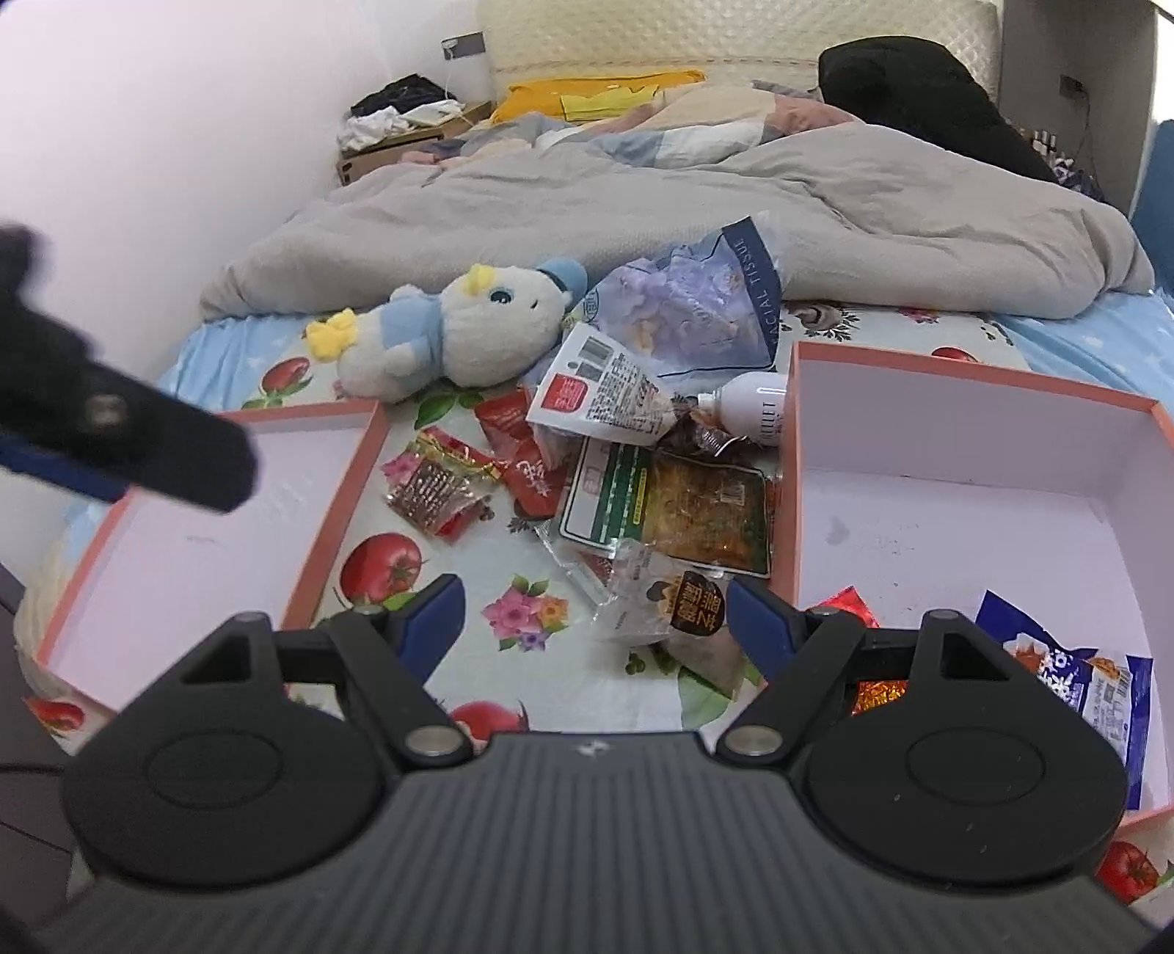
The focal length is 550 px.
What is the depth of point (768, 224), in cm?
42.5
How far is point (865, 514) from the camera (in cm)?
37.2
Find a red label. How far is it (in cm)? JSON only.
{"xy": [564, 395], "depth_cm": 37.4}
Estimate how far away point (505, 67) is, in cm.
154.7
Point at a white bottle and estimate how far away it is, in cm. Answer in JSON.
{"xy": [748, 405], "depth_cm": 40.6}
